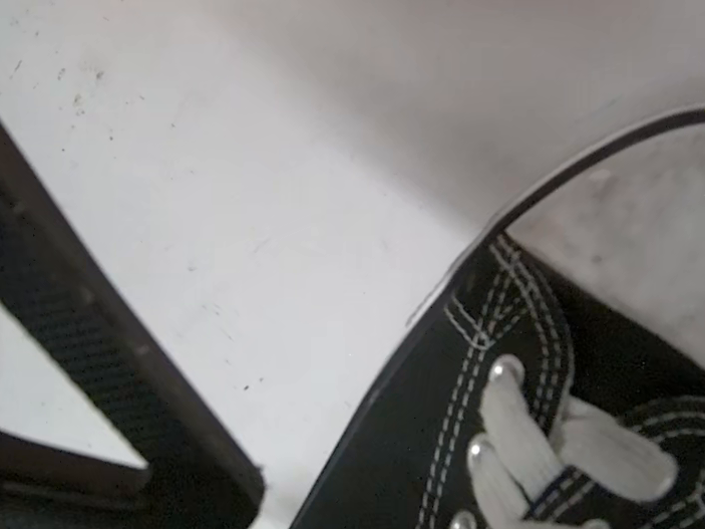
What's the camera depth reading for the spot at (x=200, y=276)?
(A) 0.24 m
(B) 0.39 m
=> A
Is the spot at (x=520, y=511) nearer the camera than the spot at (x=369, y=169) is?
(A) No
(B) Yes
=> B
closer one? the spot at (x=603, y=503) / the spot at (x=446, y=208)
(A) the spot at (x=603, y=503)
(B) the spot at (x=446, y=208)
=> A
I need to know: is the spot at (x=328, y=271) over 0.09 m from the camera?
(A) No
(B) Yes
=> B
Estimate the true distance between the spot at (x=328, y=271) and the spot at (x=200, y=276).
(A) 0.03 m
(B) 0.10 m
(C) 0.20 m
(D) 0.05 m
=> D
